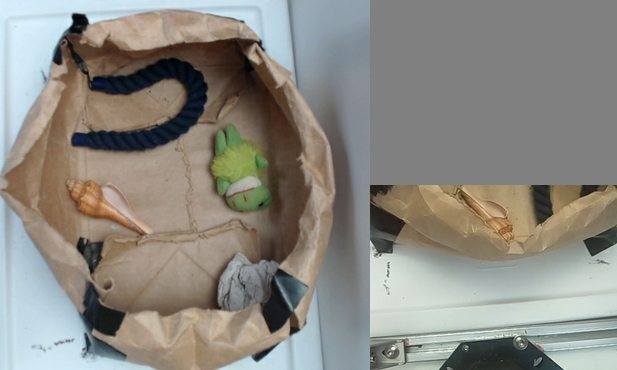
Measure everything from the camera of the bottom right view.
- distance camera to the aluminium rail near <580, 333> (inches): 11.1
- the white board near <490, 293> depth from viewpoint (inches): 10.8
- depth to pixel <474, 304> (inches): 10.7
- pixel <398, 351> camera range (inches): 9.8
- pixel <529, 296> camera range (inches): 11.0
- dist pixel <529, 296> to the aluminium rail near <580, 333> (inches): 2.8
